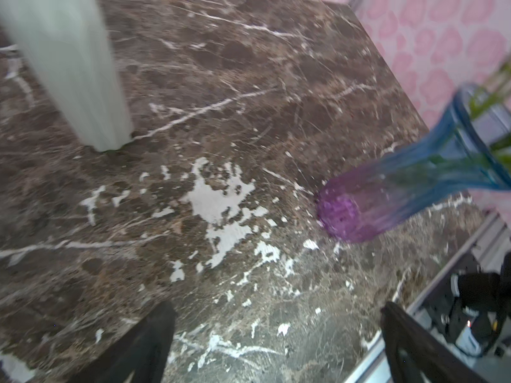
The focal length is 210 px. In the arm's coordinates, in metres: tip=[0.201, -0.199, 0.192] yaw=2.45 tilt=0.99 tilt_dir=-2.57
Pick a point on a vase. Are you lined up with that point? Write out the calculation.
Vase: pixel (368, 200)
Going straight down, the gripper lands at: (210, 305)
Gap right in the picture ≈ 0.159 m
Gap up in the picture ≈ 0.109 m
Picture right, in the arm's axes = (cos(yaw), sin(yaw)) = (cos(2.45), sin(2.45)) = (-0.770, 0.638)
Picture up, in the arm's axes = (-sin(yaw), cos(yaw)) = (-0.638, -0.770)
Move = gap right × picture right + gap up × picture up = 0.159 × (-0.770, 0.638) + 0.109 × (-0.638, -0.770) = (-0.192, 0.018) m
Target = tip + move = (0.201, -0.199) + (-0.192, 0.018) = (0.009, -0.181) m
Length of the move = √((-0.192)² + 0.018²) = 0.193 m
Lined up (within 0.02 m)? 0.193 ≥ 0.02, so no
